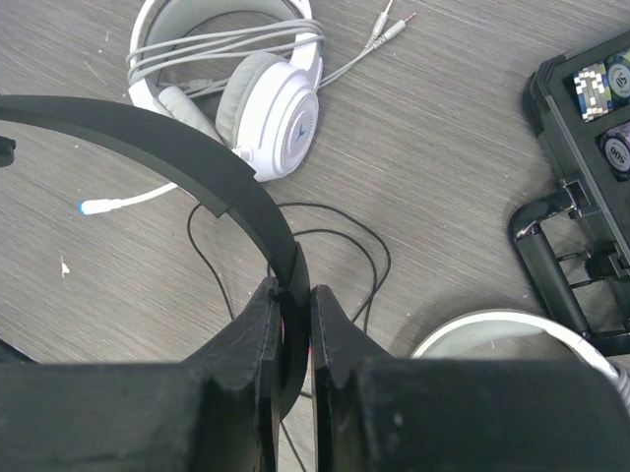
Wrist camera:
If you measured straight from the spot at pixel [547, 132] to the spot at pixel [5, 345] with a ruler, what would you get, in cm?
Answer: about 56.4 centimeters
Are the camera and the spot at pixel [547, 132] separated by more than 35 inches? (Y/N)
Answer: N
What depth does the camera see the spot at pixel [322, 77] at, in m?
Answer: about 0.410 meters
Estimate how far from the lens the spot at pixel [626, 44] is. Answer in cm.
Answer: about 33.3 centimeters
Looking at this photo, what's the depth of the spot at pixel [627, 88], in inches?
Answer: about 12.9 inches
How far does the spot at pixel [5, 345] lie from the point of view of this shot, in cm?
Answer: about 43.6 centimeters
